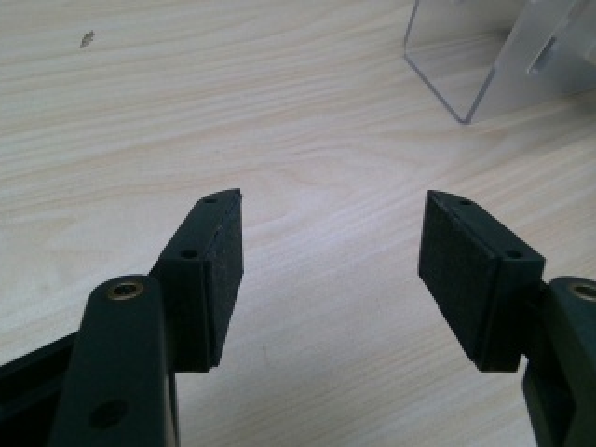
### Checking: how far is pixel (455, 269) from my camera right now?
approximately 9.2 cm

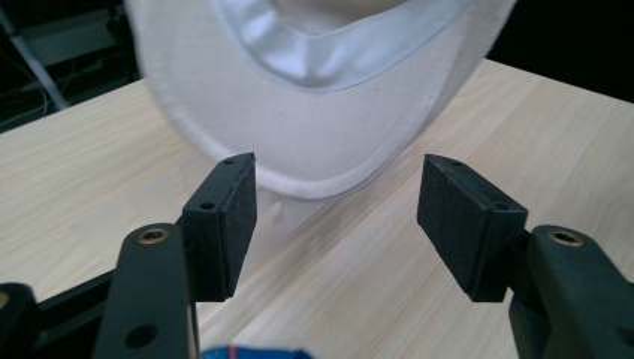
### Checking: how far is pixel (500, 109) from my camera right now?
approximately 38.8 cm

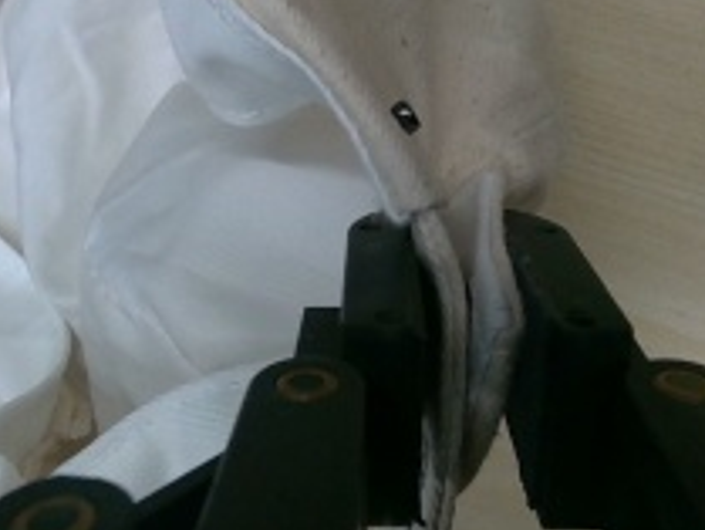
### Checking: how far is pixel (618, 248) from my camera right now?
approximately 18.6 cm

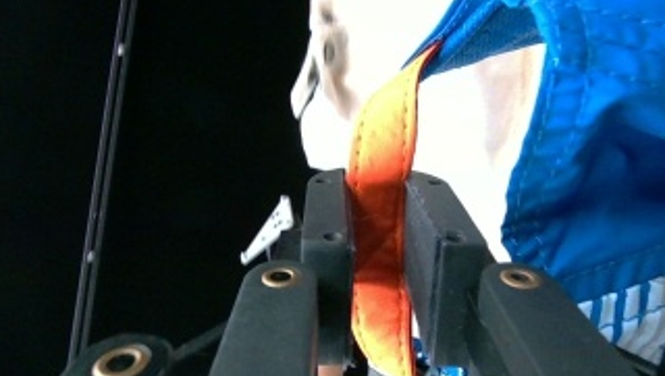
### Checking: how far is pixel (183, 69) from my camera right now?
approximately 120.6 cm

